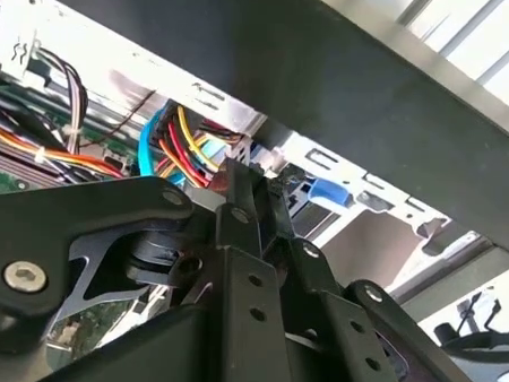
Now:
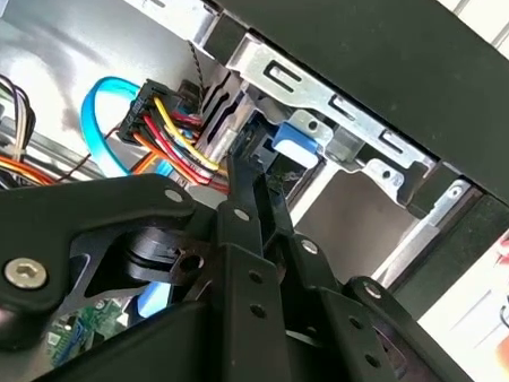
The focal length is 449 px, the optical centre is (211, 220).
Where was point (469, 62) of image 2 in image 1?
[499, 154]
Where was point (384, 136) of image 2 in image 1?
[409, 200]
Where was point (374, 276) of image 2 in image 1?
[389, 288]
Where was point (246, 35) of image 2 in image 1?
[291, 130]
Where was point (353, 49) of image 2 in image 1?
[389, 145]
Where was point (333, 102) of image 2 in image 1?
[366, 176]
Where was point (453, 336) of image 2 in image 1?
hidden
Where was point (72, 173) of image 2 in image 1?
[121, 125]
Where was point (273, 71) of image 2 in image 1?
[314, 154]
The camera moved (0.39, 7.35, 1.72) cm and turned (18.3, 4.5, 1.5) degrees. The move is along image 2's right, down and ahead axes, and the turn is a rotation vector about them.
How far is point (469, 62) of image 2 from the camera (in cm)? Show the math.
Match in image 1: (499, 154)
Lens distortion: small
With the camera's turn undone = (499, 154) rotated by (-18.3, -4.5, -1.5) degrees = (452, 292)
Shift in y = 292 - 62 = 230 px
Pixels from centre = 292 - 220 = 72 px
Depth = (focal length · move down - pixels from centre · move ahead) / shift = (449 · 7.35 - 72 · 1.72) / 230 = (3300.15 - 123.84) / 230 = 3176.31 / 230 = 13.8 cm
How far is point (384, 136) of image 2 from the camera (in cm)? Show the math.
Match in image 1: (409, 200)
Lens distortion: small
With the camera's turn undone = (409, 200) rotated by (-18.3, -4.5, -1.5) degrees = (375, 340)
Shift in y = 340 - 136 = 204 px
Pixels from centre = 340 - 220 = 120 px
Depth = (focal length · move down - pixels from centre · move ahead) / shift = (449 · 7.35 - 120 · 1.72) / 204 = (3300.15 - 206.4) / 204 = 3093.75 / 204 = 15.2 cm
